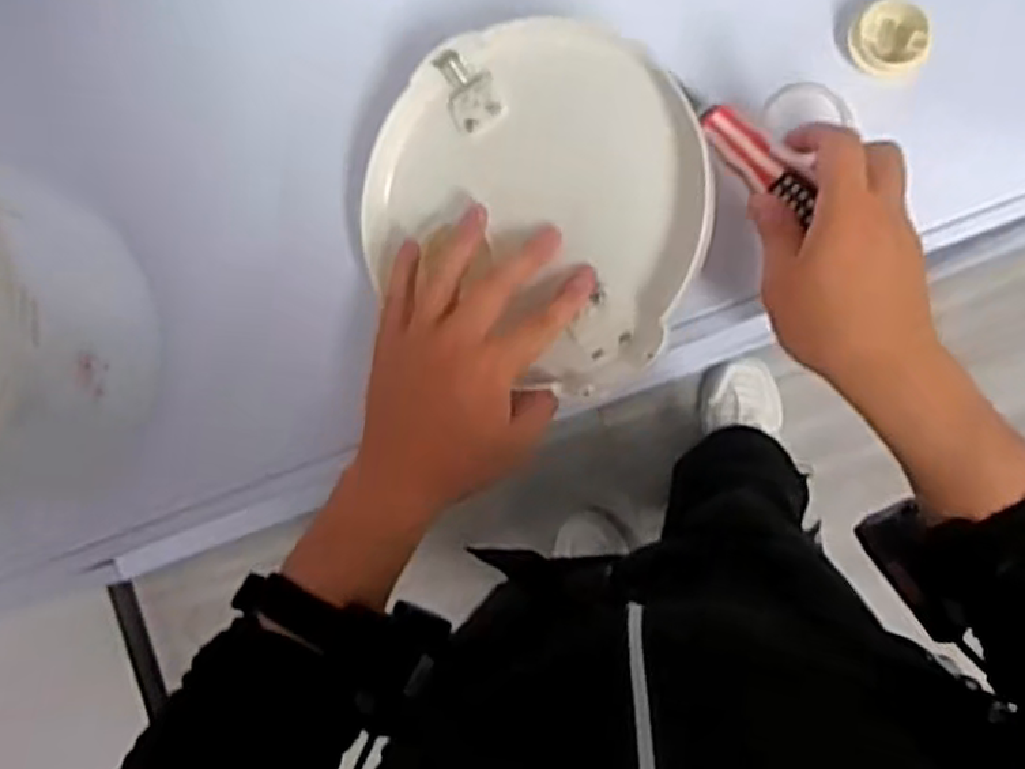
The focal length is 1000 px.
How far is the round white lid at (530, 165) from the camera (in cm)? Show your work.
Edges: (562, 17), (562, 397)
Physical span: about 21.9 cm
Span in pixels = 397 - 17 = 380 px
Distance = focal length * physical span / span in pixels = 1000 * 21.9 / 380 = 57.6 cm
